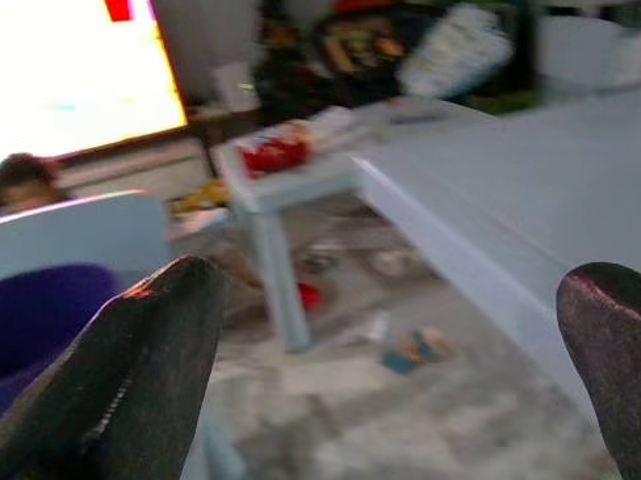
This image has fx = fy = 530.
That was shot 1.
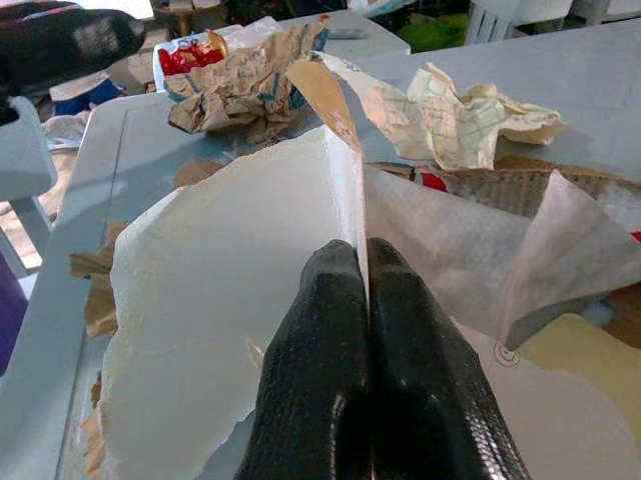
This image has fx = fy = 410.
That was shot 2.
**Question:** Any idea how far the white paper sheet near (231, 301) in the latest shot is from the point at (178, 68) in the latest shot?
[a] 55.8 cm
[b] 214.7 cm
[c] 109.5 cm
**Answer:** [c] 109.5 cm

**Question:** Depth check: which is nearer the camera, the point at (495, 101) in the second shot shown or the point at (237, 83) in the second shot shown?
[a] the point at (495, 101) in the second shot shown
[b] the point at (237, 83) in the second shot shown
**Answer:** [a] the point at (495, 101) in the second shot shown

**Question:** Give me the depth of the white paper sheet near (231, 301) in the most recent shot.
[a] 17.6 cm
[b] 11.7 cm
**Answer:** [b] 11.7 cm

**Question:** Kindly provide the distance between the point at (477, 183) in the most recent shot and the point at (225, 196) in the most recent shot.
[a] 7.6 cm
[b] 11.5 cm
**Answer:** [b] 11.5 cm

